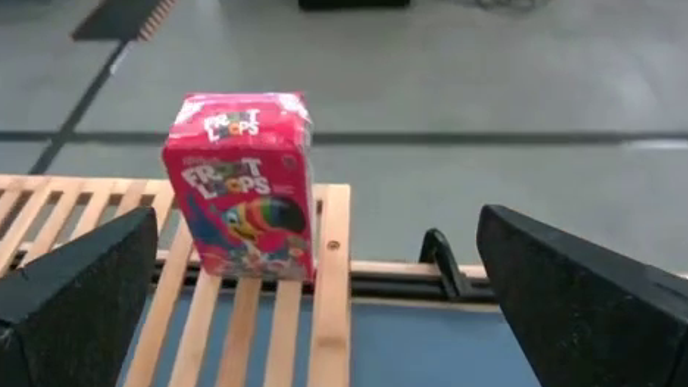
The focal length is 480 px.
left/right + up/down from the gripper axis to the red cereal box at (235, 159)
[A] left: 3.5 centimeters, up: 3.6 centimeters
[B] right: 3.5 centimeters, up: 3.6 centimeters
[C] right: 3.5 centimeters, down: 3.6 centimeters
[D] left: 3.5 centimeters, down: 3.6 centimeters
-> [D]
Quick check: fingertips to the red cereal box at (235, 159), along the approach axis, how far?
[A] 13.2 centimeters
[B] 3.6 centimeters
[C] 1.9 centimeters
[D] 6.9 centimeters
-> [A]
